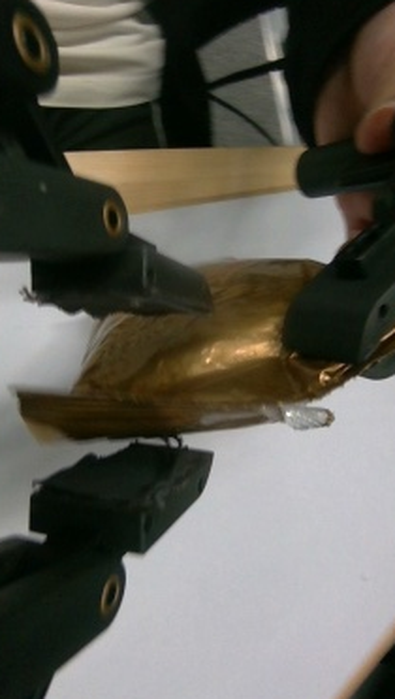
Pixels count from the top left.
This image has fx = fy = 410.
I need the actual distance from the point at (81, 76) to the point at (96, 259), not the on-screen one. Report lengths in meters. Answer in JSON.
{"result_m": 0.328}

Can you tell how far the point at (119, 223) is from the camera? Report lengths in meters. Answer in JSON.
{"result_m": 0.070}

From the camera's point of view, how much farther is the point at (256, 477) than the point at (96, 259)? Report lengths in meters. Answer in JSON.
{"result_m": 0.294}

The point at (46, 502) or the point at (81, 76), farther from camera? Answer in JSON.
{"result": "point at (81, 76)"}

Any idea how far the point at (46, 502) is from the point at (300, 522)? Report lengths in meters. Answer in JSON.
{"result_m": 0.368}

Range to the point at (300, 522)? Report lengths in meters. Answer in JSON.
{"result_m": 0.395}

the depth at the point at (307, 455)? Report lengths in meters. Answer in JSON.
{"result_m": 0.402}

